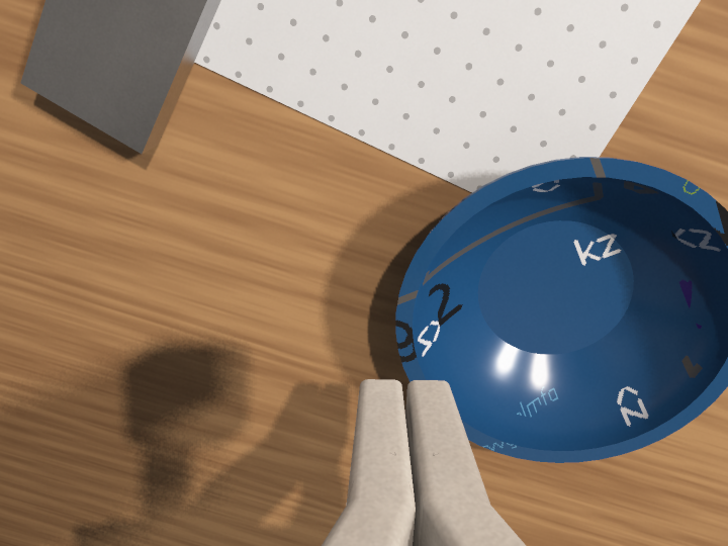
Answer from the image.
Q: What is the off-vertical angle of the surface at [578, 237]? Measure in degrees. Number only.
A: 90
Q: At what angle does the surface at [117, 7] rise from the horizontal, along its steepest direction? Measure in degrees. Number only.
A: 0
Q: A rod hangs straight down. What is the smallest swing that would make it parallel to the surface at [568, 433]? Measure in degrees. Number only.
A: 26
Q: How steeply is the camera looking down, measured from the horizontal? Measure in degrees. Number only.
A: 64
